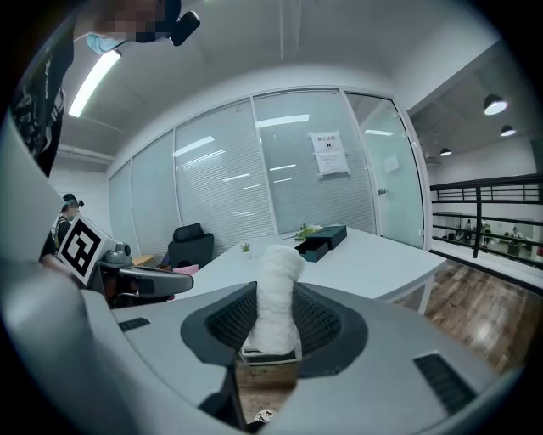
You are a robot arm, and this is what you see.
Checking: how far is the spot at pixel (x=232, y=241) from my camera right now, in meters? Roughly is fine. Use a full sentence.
In camera coordinates, the spot at pixel (x=232, y=241) has a depth of 1.3 m.
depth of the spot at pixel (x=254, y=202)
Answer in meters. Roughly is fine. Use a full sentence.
The spot at pixel (x=254, y=202) appears at a camera distance of 1.3 m.
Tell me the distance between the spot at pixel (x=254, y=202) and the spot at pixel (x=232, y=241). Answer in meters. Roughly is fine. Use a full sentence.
Between the spot at pixel (x=254, y=202) and the spot at pixel (x=232, y=241), the distance is 0.5 m.
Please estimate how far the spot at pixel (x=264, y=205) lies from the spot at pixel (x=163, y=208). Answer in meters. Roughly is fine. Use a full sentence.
The 3D distance between the spot at pixel (x=264, y=205) and the spot at pixel (x=163, y=208) comes to 1.4 m.
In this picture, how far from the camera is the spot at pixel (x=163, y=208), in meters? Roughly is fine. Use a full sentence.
In camera coordinates, the spot at pixel (x=163, y=208) has a depth of 1.4 m.
